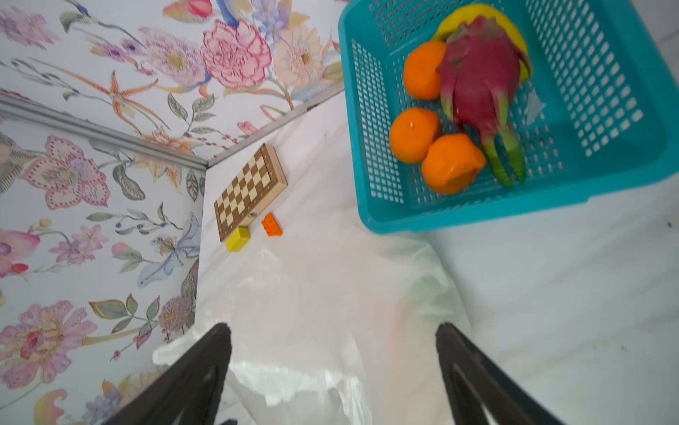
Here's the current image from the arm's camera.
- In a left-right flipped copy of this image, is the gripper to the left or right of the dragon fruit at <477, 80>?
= right
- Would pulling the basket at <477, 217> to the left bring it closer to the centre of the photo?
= yes
